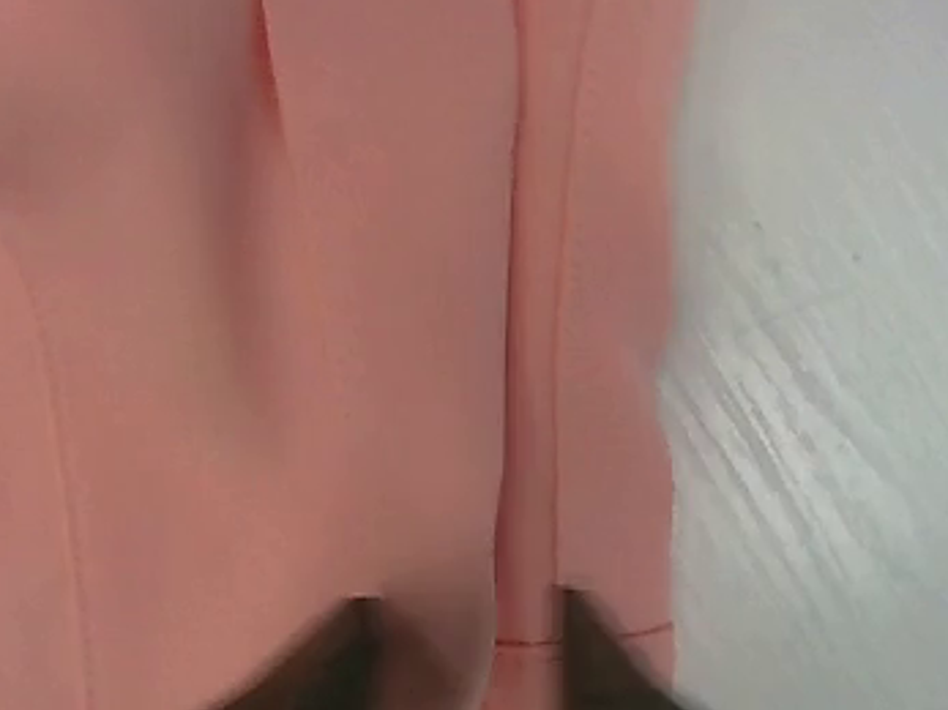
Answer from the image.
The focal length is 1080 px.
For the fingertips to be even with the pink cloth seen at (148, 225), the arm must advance 1.7 in.
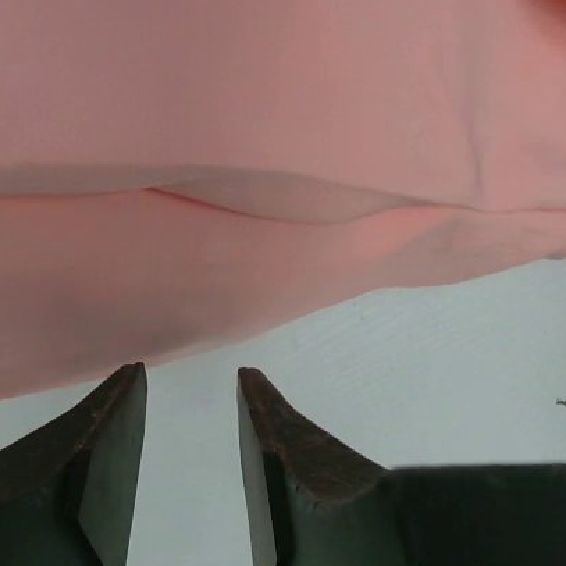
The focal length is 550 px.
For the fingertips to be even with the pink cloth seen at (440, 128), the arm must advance 3.6 in.
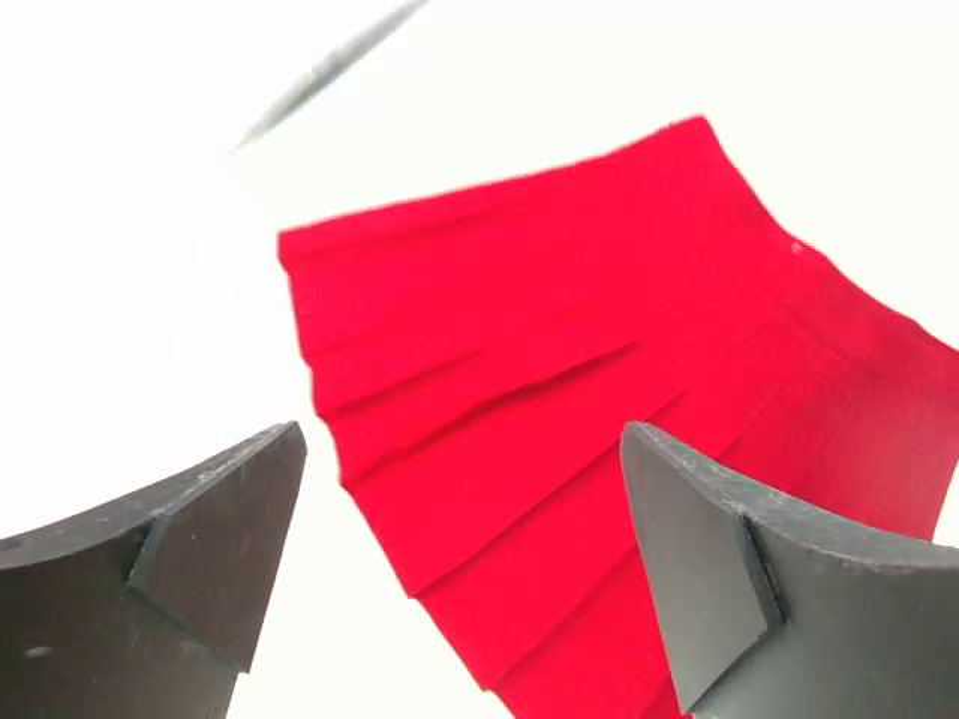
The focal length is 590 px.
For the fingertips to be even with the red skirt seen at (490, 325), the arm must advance 9.5 in.
